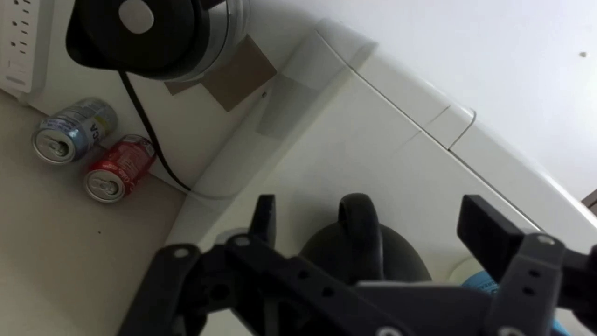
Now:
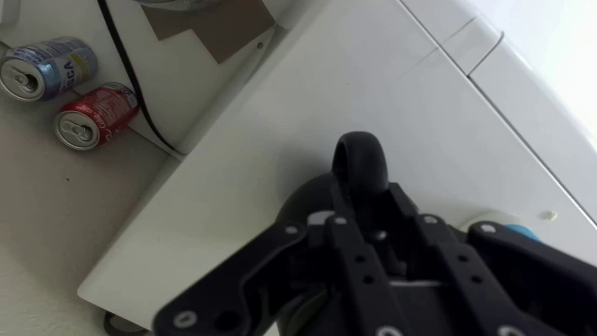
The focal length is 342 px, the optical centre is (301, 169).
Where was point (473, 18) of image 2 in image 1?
[448, 107]
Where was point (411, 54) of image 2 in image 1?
[399, 137]
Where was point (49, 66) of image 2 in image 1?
[77, 131]
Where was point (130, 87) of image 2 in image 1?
[147, 138]
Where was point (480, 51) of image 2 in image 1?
[456, 130]
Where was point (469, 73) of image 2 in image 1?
[449, 148]
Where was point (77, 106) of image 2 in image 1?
[104, 164]
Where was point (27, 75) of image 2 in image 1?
[59, 142]
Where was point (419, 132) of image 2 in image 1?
[410, 195]
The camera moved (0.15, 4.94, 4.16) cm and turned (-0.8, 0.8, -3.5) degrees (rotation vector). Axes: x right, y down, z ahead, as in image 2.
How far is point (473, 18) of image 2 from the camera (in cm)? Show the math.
Match in image 1: (448, 107)
Lens distortion: small
Without the rotation = (448, 107) rotated by (0.8, -0.8, 3.5) degrees = (446, 111)
Parallax in y = 111 - 18 = 93 px
Pixels from centre = 111 - 169 = -58 px
Depth = (focal length × move down - pixels from centre × move ahead) / parallax = (342 × 4.94 - (-58) × 4.16) / 93 = (1689.48 - (-241.28)) / 93 = 1930.76 / 93 = 20.8 cm
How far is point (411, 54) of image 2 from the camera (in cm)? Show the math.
Match in image 1: (399, 137)
Lens distortion: small
Without the rotation = (399, 137) rotated by (0.8, -0.8, 3.5) degrees = (396, 138)
Parallax in y = 138 - 54 = 84 px
Pixels from centre = 138 - 169 = -31 px
Depth = (focal length × move down - pixels from centre × move ahead) / parallax = (342 × 4.94 - (-31) × 4.16) / 84 = (1689.48 - (-128.96)) / 84 = 1818.44 / 84 = 21.6 cm
